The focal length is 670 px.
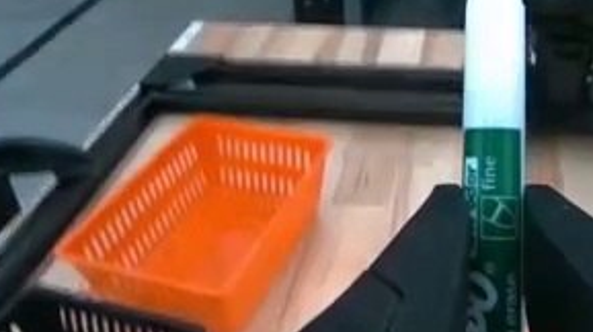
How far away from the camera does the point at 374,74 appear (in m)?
0.62

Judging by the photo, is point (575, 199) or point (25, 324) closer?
point (25, 324)

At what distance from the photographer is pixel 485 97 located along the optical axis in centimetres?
8.8

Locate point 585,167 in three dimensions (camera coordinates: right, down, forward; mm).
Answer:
(229, 2, 499)

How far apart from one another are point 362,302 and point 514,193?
33 mm

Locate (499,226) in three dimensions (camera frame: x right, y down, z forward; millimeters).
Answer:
(28, 9, 90)

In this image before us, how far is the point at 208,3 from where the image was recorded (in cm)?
297.6

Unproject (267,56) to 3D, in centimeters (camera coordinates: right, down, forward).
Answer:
(-2.7, -11.3, 69.2)

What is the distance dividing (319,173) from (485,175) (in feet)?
1.24

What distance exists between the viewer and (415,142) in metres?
0.56

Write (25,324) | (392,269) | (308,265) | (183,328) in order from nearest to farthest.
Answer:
(392,269)
(183,328)
(25,324)
(308,265)

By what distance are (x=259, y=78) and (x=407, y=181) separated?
0.663 ft

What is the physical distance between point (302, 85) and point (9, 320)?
32.3cm

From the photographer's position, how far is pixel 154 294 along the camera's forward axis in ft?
1.28

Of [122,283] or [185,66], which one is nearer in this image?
[122,283]

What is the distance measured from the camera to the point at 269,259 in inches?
16.79

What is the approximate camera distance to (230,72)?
25.85 inches

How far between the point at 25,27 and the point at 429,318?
3.14 metres

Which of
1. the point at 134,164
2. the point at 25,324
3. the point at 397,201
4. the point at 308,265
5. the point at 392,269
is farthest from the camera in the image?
the point at 134,164

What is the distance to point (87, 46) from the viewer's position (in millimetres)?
2751

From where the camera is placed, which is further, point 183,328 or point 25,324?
point 25,324

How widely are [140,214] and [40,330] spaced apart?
3.78 inches

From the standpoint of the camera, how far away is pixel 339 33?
71.9 cm
